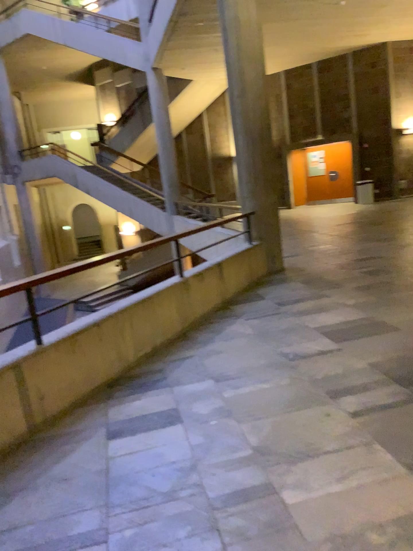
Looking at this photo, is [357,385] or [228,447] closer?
[228,447]

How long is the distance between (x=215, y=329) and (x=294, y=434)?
1895 mm

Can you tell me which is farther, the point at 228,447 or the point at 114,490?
the point at 228,447

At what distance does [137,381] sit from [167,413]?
58 centimetres

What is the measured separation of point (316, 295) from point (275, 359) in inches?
63.6

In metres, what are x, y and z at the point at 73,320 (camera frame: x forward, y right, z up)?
(3.35, -0.97, -0.38)

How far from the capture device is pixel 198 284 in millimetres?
4809

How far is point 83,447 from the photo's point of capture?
258 cm

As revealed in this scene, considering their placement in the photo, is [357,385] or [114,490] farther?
[357,385]

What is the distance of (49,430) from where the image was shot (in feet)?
9.28

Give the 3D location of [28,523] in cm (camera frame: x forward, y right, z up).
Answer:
(203, -79, -113)

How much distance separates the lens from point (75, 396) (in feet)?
10.5

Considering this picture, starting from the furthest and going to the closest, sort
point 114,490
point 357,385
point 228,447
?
point 357,385 > point 228,447 > point 114,490

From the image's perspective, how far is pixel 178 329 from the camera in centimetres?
439

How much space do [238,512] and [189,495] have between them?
26 centimetres

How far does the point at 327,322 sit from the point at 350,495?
2.22m

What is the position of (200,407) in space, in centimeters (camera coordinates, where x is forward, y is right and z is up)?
(287, -3, -86)

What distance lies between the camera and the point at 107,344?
3559 mm

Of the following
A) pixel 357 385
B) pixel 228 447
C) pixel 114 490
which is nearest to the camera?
pixel 114 490

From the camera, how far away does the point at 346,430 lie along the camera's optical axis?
7.95 ft

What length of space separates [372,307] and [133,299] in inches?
87.1

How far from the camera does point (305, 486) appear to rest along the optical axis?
204 cm

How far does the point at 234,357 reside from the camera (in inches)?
141
